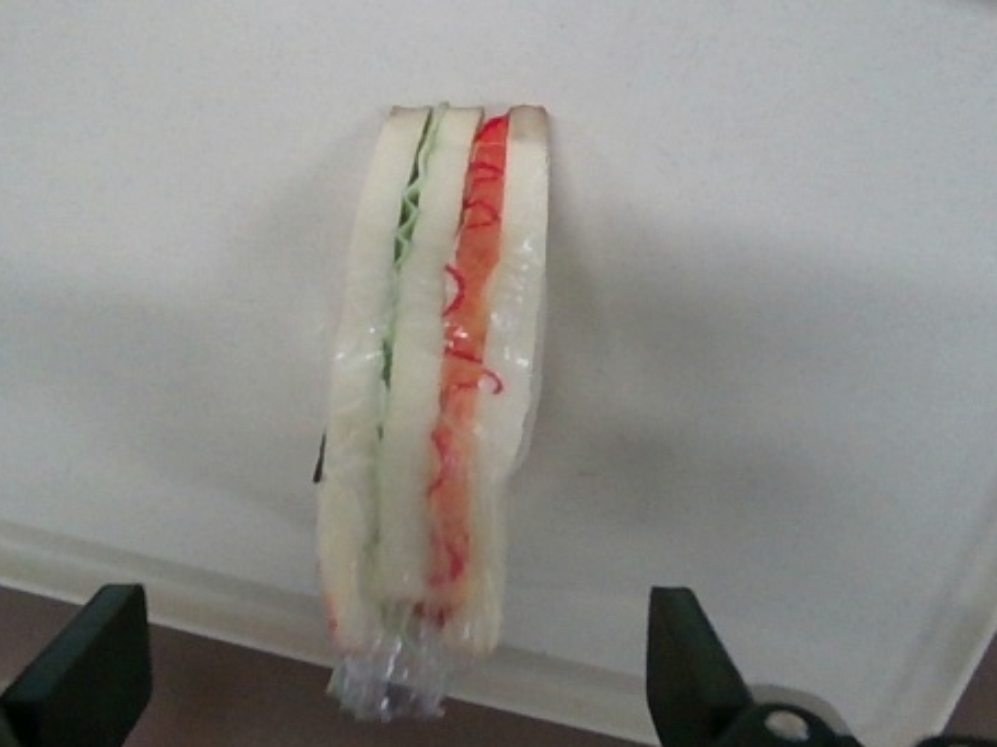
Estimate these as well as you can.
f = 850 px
Forward distance along the gripper's pointing direction, fingertips to the tray @ (860, 222) (centimetres)? Answer in a sentence.
Counting only the direction the gripper points, the tray @ (860, 222) is ahead of the jaw tips by 9.9 centimetres.
Which direction along the image's vertical axis must the gripper shift to point at the tray @ (860, 222)? Answer in a sentence.
Seen from the hand camera, aiming at the tray @ (860, 222) calls for a shift up.
The tray @ (860, 222) sideways from the fingers: how far (centimetres)? Answer in a sentence.
The lateral offset of the tray @ (860, 222) from the gripper fingertips is 12.8 centimetres right.
